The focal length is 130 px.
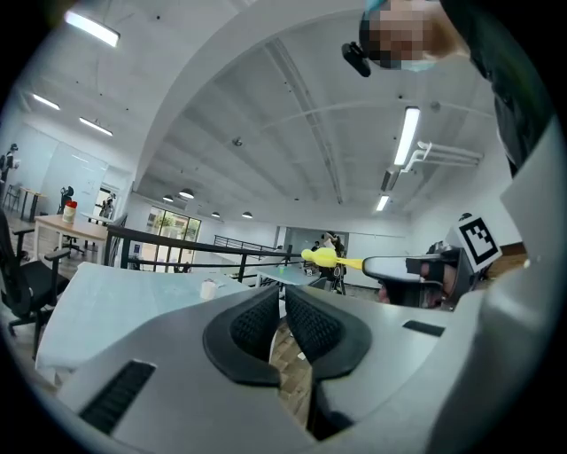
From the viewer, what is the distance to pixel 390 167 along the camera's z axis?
2037mm

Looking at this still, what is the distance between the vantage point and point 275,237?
6.17m

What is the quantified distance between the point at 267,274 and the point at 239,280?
15.86 inches

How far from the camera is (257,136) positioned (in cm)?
292.4

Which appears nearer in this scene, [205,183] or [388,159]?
[388,159]

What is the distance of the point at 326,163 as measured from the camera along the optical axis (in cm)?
310.8

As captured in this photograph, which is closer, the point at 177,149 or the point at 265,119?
the point at 265,119

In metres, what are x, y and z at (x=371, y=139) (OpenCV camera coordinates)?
(1.824, -1.662, 2.142)

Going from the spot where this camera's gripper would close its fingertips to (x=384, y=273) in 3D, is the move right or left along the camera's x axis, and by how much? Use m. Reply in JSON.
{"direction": "right", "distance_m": 0.123}

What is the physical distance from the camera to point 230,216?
717.4 centimetres

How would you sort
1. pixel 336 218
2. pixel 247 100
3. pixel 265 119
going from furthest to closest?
1. pixel 336 218
2. pixel 265 119
3. pixel 247 100

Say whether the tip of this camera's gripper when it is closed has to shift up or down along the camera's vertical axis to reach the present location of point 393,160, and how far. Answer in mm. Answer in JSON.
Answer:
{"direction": "up", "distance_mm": 1127}

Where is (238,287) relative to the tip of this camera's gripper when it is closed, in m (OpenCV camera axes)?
(-0.351, 0.479, 0.875)

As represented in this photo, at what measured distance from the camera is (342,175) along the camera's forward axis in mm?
3545

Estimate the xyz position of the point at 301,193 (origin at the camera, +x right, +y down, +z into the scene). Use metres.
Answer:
(0.856, -1.186, 5.518)

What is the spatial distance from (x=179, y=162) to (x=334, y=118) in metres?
5.22

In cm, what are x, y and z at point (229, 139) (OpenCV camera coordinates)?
(-137.8, -220.6, 312.5)

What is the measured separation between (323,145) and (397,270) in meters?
2.97

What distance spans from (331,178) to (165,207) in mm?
7169

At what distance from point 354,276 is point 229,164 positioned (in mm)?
6050

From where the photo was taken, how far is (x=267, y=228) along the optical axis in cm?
641.3

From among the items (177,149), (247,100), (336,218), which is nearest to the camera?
(247,100)

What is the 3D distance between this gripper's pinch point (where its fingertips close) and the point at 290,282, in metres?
1.63

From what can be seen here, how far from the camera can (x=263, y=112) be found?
2.23 metres

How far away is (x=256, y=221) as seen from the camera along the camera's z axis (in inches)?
263.24

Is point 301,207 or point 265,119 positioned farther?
point 301,207

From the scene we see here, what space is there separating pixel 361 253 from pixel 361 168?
327.7cm
